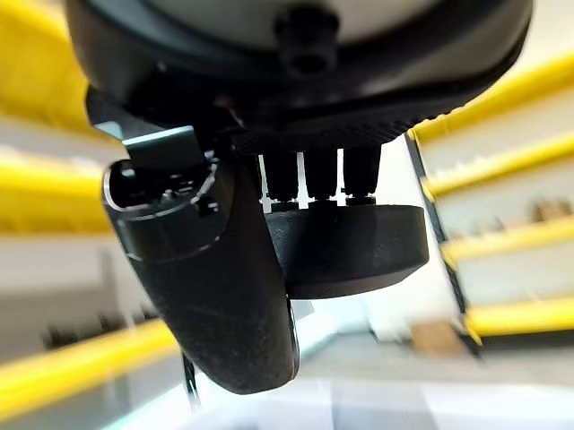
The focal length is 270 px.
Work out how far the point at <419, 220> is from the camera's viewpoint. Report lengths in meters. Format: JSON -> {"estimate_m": 0.107}
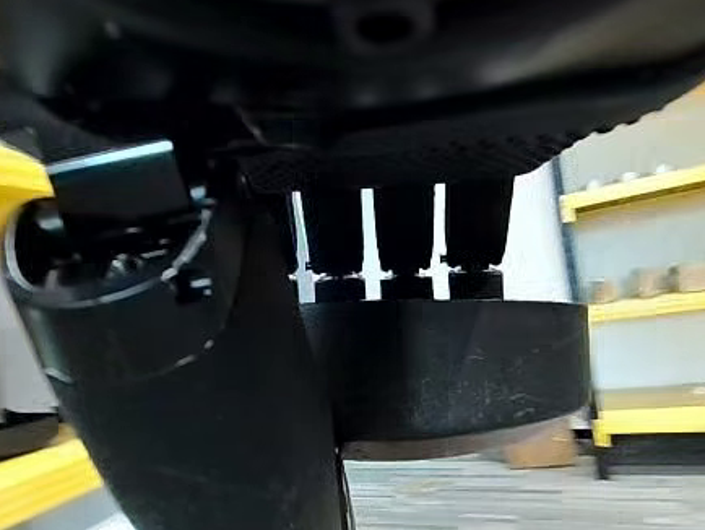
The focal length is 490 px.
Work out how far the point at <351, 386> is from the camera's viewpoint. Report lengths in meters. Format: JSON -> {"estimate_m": 0.087}
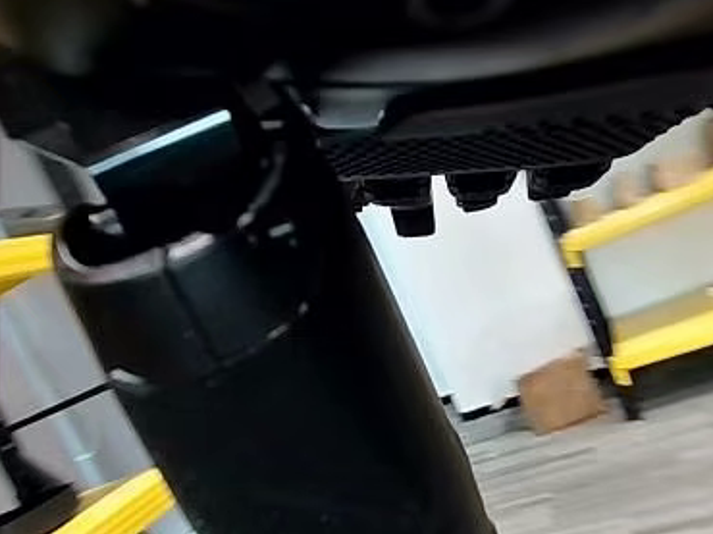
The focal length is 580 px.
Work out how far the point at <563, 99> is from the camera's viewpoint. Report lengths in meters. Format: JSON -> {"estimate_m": 0.060}
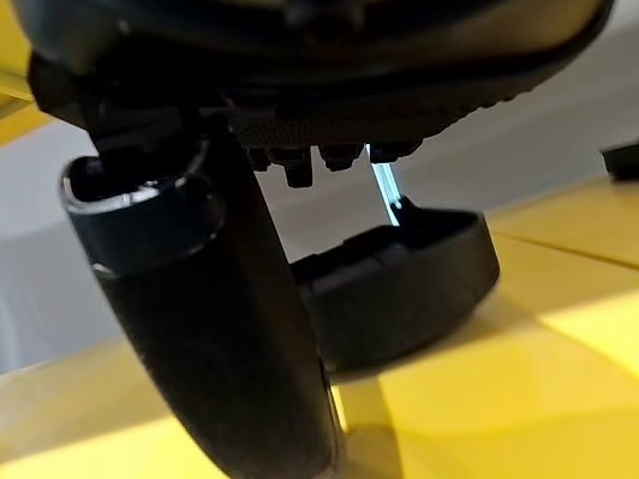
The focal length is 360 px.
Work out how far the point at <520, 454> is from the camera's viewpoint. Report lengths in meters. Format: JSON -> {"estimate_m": 0.096}
